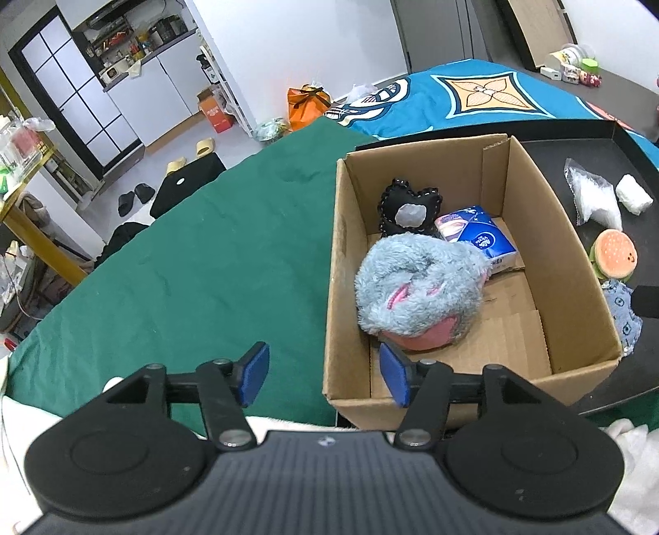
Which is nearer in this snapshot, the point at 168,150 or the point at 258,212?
the point at 258,212

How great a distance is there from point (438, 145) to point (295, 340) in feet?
0.685

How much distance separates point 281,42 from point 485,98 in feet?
3.552

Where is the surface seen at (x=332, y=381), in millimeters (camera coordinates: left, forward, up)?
(-4, 134, -49)

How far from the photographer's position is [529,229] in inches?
7.76

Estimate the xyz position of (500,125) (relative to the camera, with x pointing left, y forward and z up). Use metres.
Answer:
(-0.221, 0.306, 0.189)

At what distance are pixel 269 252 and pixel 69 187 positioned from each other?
2.925 m

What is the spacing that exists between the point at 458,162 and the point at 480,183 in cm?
3.2

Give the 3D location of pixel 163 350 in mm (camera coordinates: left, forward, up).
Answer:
(191, 320, -90)

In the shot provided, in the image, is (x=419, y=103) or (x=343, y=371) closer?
(x=343, y=371)

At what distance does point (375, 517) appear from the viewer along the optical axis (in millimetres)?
38

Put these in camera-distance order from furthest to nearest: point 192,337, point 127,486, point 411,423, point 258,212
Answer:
1. point 258,212
2. point 192,337
3. point 411,423
4. point 127,486

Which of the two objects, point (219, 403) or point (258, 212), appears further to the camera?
point (258, 212)

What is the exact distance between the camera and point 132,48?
63.41 inches

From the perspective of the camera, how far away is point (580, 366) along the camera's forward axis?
12.6 centimetres

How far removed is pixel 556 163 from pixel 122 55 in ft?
9.558

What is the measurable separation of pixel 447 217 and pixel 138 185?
1858 mm

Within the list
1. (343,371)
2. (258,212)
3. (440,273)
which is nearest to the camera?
(343,371)

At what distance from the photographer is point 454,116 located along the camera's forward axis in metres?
0.393

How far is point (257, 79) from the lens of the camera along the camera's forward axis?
1137 mm

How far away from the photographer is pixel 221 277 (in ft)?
1.165

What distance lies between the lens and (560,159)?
0.277 meters

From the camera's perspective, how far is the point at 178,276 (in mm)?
385
